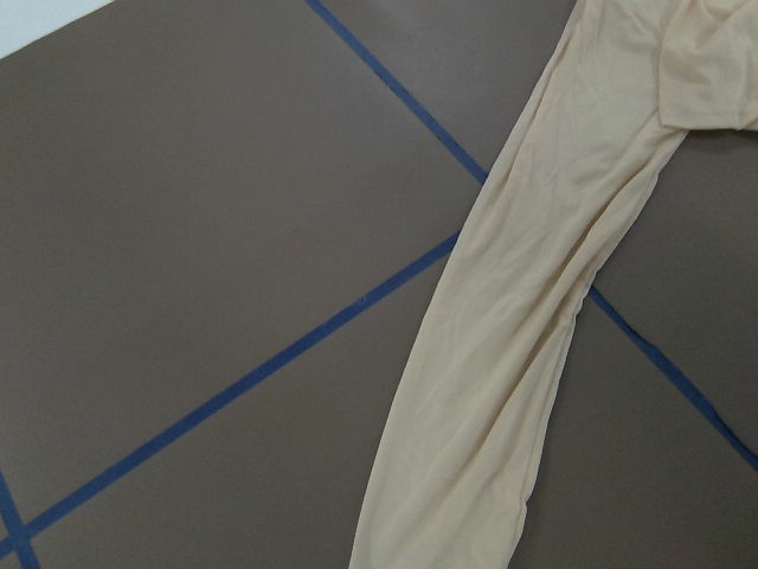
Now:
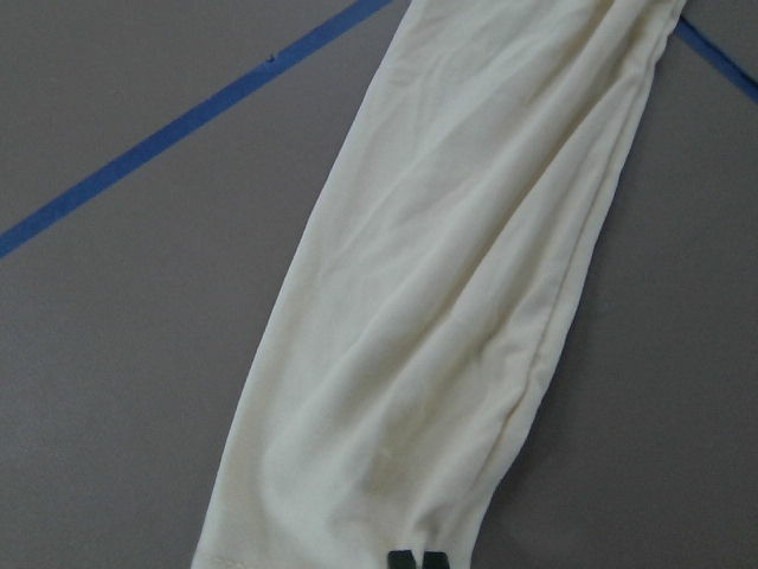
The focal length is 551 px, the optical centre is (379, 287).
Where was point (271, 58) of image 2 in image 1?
[362, 298]
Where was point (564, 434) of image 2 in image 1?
[533, 527]
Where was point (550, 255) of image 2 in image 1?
[524, 428]
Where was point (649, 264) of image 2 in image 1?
[575, 433]
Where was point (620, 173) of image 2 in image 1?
[559, 381]
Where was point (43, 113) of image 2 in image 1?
[221, 326]
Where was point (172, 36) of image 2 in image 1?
[299, 279]
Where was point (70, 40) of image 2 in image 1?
[233, 277]
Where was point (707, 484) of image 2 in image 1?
[604, 552]
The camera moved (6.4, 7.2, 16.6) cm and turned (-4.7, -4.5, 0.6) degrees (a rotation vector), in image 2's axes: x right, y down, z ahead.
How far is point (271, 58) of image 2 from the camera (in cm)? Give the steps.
Same point in image 1: (362, 298)
Lens distortion: small
Without the rotation = (362, 298) rotated by (4.7, 4.5, -0.6) degrees = (405, 253)
Disparity in y = 253 - 58 = 195 px
Pixels from centre = 253 - 287 = -34 px
Depth = (focal length * move down - pixels from centre * move ahead) / disparity = (551 * 7.2 - (-34) * 16.6) / 195 = (3967.2 - (-564.4)) / 195 = 4531.6 / 195 = 23.2 cm
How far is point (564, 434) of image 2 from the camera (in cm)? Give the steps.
Same point in image 1: (533, 527)
Lens distortion: small
Without the rotation = (533, 527) rotated by (4.7, 4.5, -0.6) degrees = (577, 478)
Disparity in y = 478 - 434 = 44 px
Pixels from centre = 478 - 287 = 191 px
Depth = (focal length * move down - pixels from centre * move ahead) / disparity = (551 * 7.2 - 191 * 16.6) / 44 = (3967.2 - 3170.6) / 44 = 796.6 / 44 = 18.1 cm
